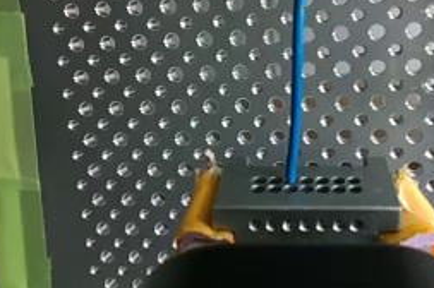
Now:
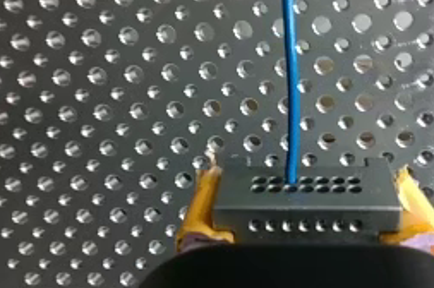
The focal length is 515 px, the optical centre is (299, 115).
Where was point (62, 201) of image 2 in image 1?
[108, 186]
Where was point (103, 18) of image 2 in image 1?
[150, 24]
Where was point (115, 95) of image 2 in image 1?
[158, 92]
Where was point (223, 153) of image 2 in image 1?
[250, 147]
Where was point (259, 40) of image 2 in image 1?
[286, 45]
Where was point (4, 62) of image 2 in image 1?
[61, 62]
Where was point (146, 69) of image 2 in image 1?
[186, 70]
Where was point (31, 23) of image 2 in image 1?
[86, 28]
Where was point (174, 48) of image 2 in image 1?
[210, 52]
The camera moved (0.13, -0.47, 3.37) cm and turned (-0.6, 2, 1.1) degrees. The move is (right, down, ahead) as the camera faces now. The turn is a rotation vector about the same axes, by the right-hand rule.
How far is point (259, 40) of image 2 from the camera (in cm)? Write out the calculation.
Same point in image 1: (286, 45)
Lens distortion: small
Corrected for the turn = (286, 45) rotated by (0.6, -2, -1.1) degrees = (267, 40)
Shift in x = 267 - 259 = 8 px, too small to triangulate
Estimated depth ≈ 26.1 cm
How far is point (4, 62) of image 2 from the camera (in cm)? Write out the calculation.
Same point in image 1: (61, 62)
Lens distortion: small
Corrected for the turn = (61, 62) rotated by (0.6, -2, -1.1) degrees = (37, 60)
Shift in x = 37 - 4 = 33 px
Pixels from centre = 37 - 299 = -262 px
Depth = (focal length * move right - pixels from centre * move ahead) / shift = (515 * 0.13 - (-262) * 3.37) / 33 = (66.95 - (-882.94)) / 33 = 949.89 / 33 = 28.8 cm
